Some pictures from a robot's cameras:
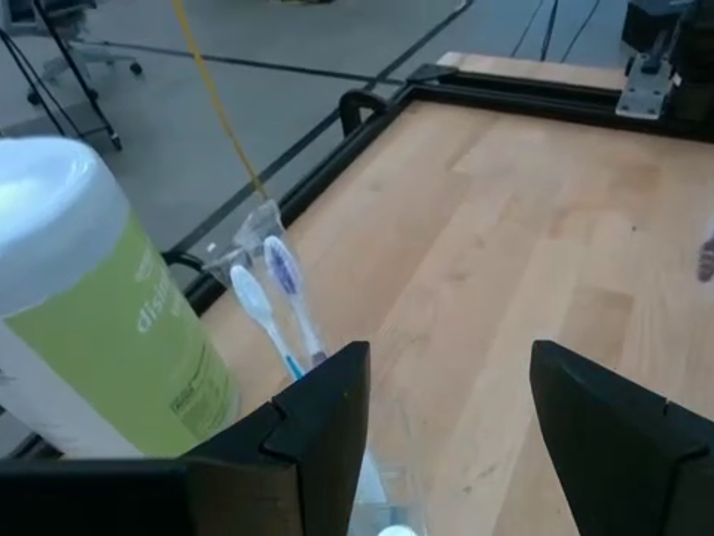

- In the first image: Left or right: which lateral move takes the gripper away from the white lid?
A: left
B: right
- B
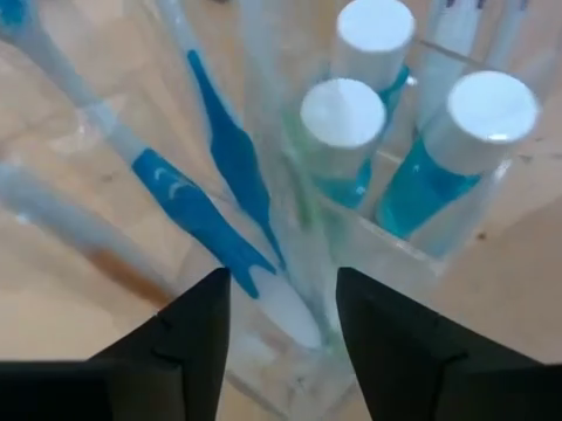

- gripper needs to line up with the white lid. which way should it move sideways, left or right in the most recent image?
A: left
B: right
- B
